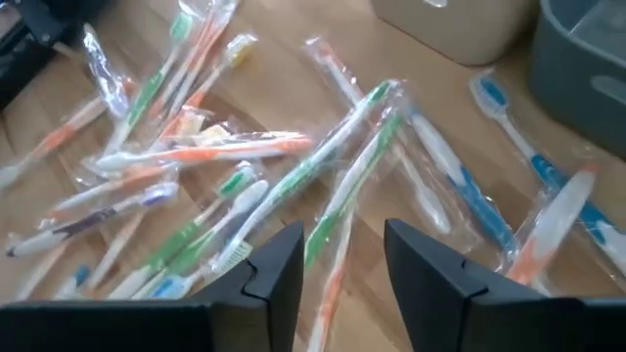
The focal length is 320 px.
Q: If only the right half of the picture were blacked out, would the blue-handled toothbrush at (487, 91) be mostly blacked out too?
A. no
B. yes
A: B
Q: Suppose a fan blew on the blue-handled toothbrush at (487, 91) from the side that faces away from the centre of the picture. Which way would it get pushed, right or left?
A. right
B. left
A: B
